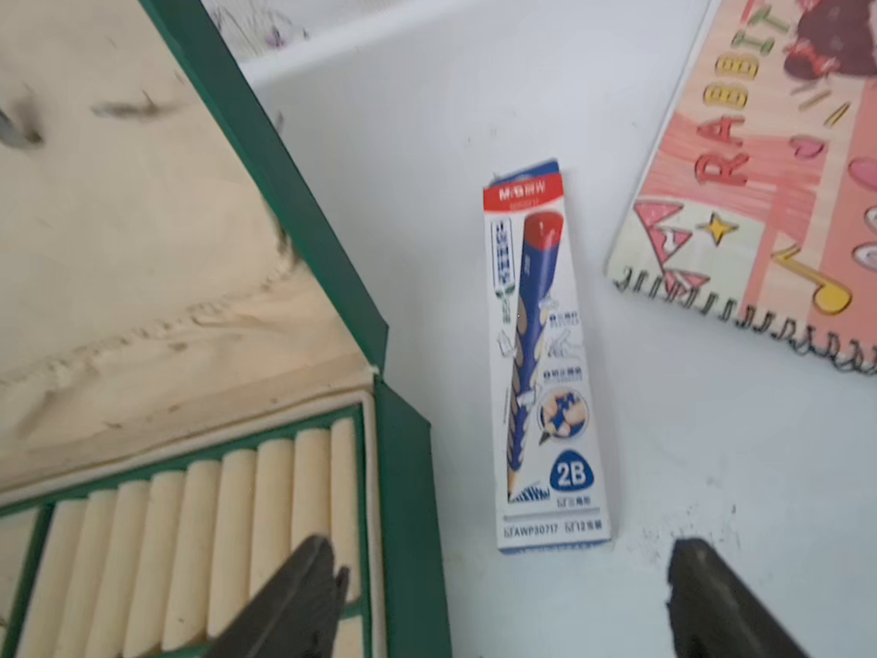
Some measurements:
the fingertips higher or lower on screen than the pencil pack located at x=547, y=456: lower
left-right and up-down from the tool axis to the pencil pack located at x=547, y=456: 2 centimetres right / 8 centimetres down
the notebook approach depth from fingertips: 18 centimetres
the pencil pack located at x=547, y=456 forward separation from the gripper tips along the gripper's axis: 11 centimetres
